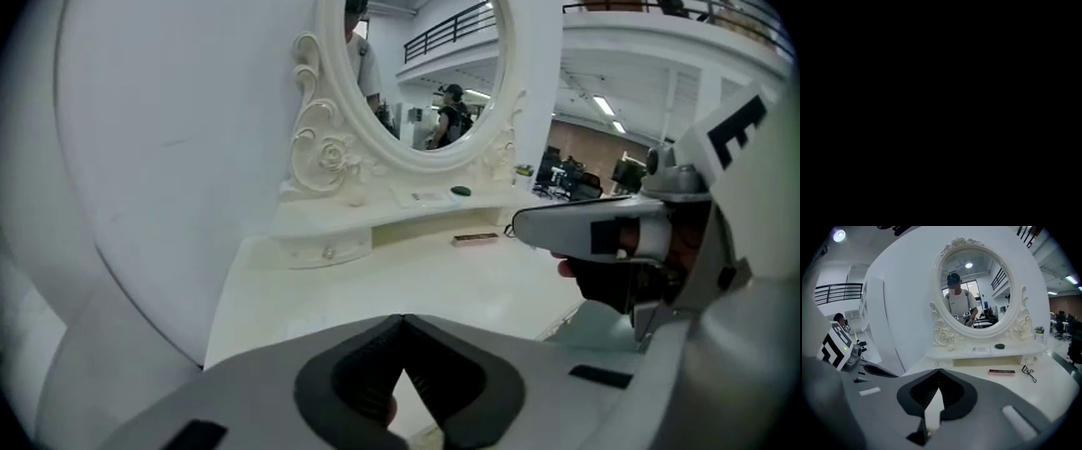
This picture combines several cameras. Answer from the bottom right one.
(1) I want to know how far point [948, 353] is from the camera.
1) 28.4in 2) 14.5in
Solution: 2
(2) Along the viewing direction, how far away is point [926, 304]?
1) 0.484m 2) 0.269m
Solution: 1
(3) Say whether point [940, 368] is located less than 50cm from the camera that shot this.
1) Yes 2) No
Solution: 1
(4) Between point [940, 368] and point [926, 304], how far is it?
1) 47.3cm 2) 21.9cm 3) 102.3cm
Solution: 1
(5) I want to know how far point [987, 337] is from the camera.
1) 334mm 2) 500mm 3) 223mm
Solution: 1
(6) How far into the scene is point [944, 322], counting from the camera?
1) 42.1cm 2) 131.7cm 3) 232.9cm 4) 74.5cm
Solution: 1
